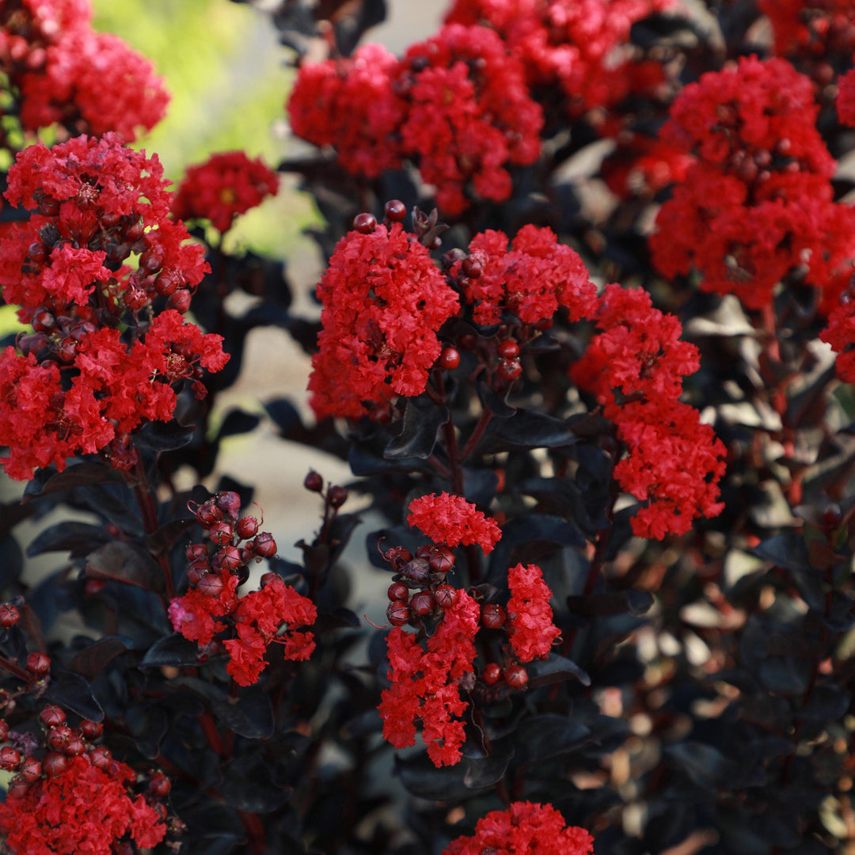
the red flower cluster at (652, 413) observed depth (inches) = 17
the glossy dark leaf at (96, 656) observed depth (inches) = 17
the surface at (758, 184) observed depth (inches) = 20
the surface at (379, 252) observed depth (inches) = 16
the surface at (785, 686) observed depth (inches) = 20
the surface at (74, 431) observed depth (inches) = 16
